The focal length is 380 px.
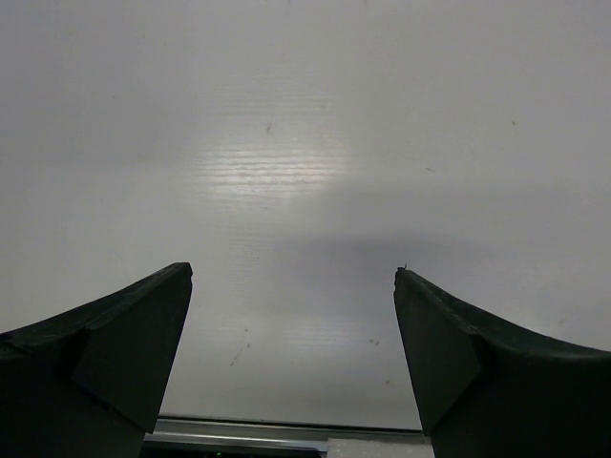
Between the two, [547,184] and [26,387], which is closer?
[26,387]

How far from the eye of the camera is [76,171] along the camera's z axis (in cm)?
33.8

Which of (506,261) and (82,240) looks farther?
(82,240)

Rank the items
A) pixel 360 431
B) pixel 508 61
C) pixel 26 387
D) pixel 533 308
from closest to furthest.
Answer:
pixel 26 387, pixel 508 61, pixel 533 308, pixel 360 431

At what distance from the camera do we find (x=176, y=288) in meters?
0.13

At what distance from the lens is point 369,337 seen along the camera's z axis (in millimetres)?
338

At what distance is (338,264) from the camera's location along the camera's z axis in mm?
332

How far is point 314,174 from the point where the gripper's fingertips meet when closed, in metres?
0.19

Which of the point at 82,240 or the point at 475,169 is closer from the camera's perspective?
the point at 475,169

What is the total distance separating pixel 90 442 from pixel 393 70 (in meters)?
0.32

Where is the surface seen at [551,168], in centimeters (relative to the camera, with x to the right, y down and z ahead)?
(20.7, -5.4, 31.2)

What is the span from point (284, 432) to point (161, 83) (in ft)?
1.11

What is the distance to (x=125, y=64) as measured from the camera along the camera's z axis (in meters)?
0.33

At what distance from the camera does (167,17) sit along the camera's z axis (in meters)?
0.32

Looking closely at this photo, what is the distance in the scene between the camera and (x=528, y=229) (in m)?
0.32

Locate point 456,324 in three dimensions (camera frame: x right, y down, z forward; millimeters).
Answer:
(35, 22, 87)

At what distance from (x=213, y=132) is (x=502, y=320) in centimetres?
29.1

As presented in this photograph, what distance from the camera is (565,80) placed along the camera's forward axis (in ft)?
1.00

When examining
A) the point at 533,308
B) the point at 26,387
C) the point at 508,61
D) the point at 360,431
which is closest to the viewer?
the point at 26,387

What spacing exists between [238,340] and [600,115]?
364 mm

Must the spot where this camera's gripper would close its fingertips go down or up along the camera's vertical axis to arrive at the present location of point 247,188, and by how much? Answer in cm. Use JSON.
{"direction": "up", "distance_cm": 5.5}

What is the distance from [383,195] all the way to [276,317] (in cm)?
14.5

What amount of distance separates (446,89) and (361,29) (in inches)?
3.42

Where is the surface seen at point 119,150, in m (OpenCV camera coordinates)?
(-0.166, -0.074, 0.333)

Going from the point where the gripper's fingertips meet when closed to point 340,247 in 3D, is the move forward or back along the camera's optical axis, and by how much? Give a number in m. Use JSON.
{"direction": "forward", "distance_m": 0.181}

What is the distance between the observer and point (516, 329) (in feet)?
0.27

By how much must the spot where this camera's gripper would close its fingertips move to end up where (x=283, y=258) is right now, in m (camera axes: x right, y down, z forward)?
(-0.014, 0.006, 0.185)
